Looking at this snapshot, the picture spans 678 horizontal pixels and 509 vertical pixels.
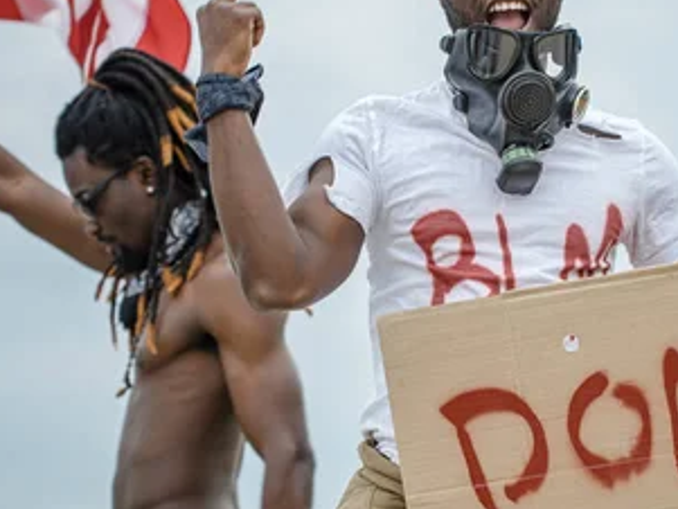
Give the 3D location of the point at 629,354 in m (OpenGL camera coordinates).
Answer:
(0.47, -0.16, -3.08)

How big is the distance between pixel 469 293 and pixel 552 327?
32 centimetres

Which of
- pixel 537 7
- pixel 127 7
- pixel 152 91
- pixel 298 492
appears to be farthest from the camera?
pixel 127 7

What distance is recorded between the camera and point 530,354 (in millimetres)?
3089

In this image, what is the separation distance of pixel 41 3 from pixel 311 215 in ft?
13.8

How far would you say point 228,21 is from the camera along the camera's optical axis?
11.4 feet

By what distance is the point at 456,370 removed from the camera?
310 cm

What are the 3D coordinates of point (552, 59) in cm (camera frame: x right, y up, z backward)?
(40, 36, -354)

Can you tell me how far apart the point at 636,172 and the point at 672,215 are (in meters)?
0.11

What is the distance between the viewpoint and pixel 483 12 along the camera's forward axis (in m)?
3.63

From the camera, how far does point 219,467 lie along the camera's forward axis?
5400 mm

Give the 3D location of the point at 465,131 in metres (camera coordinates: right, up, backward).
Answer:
(0.24, 0.23, -3.58)

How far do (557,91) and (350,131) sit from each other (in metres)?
0.39

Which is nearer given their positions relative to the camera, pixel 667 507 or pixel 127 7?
pixel 667 507

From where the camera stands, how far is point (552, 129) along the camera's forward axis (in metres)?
3.50

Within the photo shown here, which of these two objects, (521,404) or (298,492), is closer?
(521,404)

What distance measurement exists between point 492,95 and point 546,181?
0.19 meters

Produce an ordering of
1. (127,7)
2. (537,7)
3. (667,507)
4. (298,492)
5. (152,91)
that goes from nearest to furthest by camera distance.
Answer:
(667,507) < (537,7) < (298,492) < (152,91) < (127,7)

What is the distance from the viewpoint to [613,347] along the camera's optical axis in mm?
3085

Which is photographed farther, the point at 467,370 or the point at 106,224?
the point at 106,224

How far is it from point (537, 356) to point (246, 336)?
2276 mm

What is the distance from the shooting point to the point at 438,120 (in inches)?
141

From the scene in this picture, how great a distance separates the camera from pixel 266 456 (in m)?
5.17
